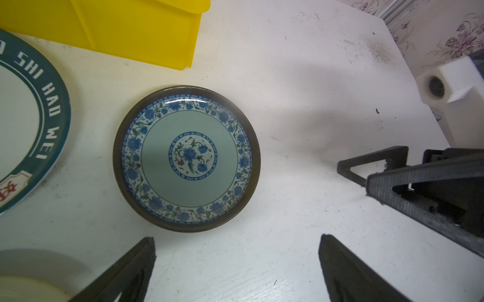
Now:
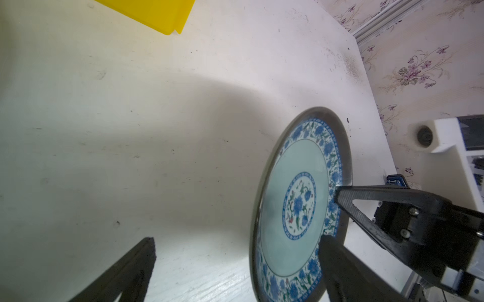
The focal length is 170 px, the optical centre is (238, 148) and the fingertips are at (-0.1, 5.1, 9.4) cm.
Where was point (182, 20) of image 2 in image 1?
[189, 57]
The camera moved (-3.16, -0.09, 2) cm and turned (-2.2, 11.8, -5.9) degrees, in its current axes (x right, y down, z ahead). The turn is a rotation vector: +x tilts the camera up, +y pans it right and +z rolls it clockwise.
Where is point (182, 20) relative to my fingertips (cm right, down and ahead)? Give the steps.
Match in image 1: (189, 57)
Lens distortion: small
Without the rotation = (189, 57) rotated by (2.2, -11.8, 5.9) degrees = (158, 33)
Parallax in x = 158 - 182 = -24 px
Pixels from centre = 158 - 238 = -80 px
Depth = (focal length * move right - pixels from centre * move ahead) / parallax = (170 * (-3.16) - (-80) * 2) / (-24) = (-537.2 - (-160)) / (-24) = -377.2 / (-24) = 15.7 cm
Right of the camera: about -5.2 cm
Down from the camera: about -11.2 cm
From the fingertips = (right, down, depth) - fingertips = (-5.2, -11.2, 15.7) - (-0.1, 5.1, 9.4) = (-5.1, -16.3, 6.3) cm
Between the fingers? no
